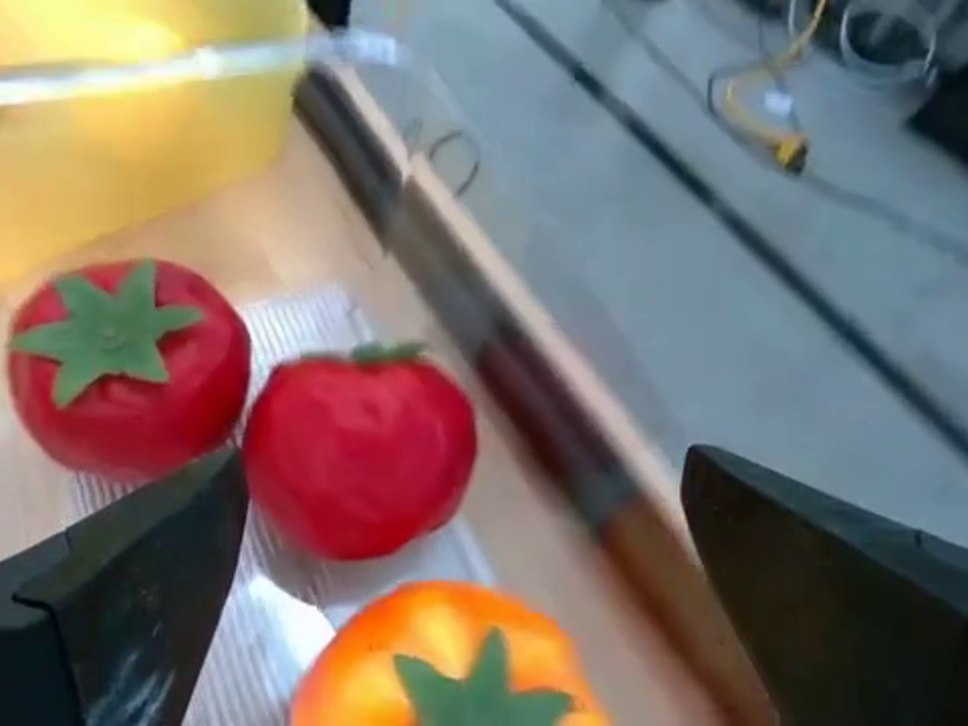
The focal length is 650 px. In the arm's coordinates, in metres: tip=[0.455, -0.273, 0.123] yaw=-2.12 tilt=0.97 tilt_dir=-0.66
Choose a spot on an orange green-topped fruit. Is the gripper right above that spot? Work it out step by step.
Orange green-topped fruit: pixel (446, 656)
Spot straight below the gripper: (406, 586)
Error right in the image ≈ 0.008 m
Error up in the image ≈ -0.017 m
Image right, in the arm's axes = (cos(yaw), sin(yaw)) = (cos(-2.12), sin(-2.12)) = (-0.522, -0.853)
Image up, in the arm's axes = (-sin(yaw), cos(yaw)) = (0.853, -0.522)
Move = error right × image right + error up × image up = 0.008 × (-0.522, -0.853) + (-0.017) × (0.853, -0.522) = (-0.019, 0.002) m
New position = tip + move = (0.455, -0.273) + (-0.019, 0.002) = (0.436, -0.271) m
Length of the move = √((-0.019)² + 0.002²) = 0.019 m
Lined up (within 0.02 m)? 0.019 < 0.02, so yes
